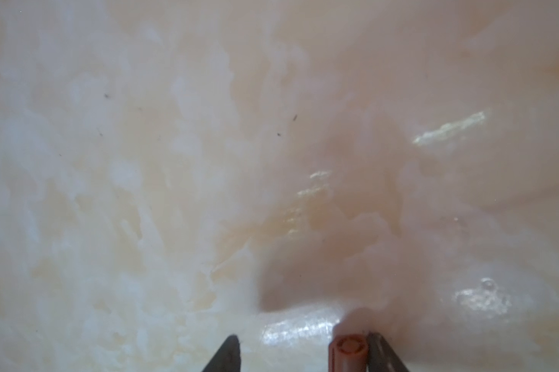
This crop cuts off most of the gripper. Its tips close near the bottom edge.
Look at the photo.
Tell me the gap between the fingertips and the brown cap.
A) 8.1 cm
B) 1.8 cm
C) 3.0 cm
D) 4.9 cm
B
